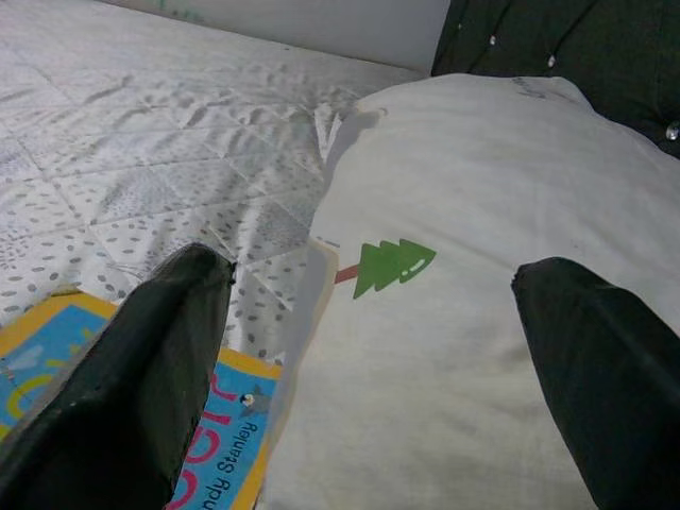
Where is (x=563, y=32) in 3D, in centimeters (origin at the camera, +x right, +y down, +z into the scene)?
(32.8, -32.1, 63.9)

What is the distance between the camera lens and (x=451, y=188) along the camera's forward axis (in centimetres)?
25.7

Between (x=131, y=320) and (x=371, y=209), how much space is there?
0.221 meters

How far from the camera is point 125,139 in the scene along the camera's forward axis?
56.1 cm

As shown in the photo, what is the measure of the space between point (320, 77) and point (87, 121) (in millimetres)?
605

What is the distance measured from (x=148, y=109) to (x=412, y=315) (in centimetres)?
61.6

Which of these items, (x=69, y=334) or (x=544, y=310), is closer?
(x=544, y=310)

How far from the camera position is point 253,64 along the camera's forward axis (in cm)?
102.2

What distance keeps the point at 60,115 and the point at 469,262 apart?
0.604 meters

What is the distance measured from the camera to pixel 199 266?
0.278 feet

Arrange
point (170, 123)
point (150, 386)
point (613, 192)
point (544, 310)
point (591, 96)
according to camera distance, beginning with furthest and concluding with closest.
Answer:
point (170, 123), point (591, 96), point (613, 192), point (544, 310), point (150, 386)

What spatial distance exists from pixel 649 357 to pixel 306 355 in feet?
0.550

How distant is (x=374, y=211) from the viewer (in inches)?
10.71

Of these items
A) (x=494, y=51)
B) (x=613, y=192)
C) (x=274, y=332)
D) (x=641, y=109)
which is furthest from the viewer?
(x=494, y=51)

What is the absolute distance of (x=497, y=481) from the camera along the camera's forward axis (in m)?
0.150

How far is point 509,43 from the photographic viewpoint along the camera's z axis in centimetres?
81.0

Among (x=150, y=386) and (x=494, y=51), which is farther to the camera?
(x=494, y=51)

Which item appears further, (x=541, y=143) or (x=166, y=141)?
(x=166, y=141)

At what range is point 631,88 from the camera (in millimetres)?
486

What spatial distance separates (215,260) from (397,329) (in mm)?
120

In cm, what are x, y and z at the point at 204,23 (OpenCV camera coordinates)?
(-40.0, -67.1, 128.7)

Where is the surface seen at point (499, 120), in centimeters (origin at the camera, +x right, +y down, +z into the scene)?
(11.8, -9.6, 32.2)

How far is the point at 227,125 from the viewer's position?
676 millimetres
